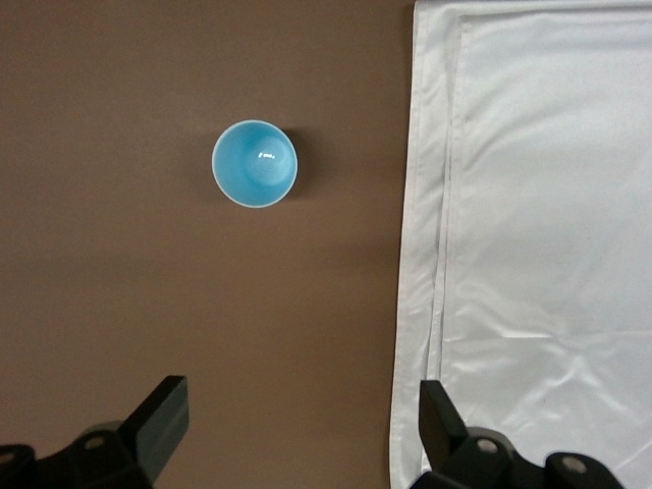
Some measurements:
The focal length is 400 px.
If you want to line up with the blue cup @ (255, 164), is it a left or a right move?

Left.

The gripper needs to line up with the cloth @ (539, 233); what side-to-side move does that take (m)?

0.248 m right.

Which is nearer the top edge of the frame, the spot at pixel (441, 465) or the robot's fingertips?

The robot's fingertips.

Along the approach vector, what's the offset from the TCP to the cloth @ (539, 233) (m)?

0.288 m.

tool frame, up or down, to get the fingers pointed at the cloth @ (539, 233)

Up.

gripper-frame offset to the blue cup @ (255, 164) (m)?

0.071 m left; 0.130 m up; 0.278 m forward.

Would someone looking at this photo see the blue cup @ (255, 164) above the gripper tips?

Yes.

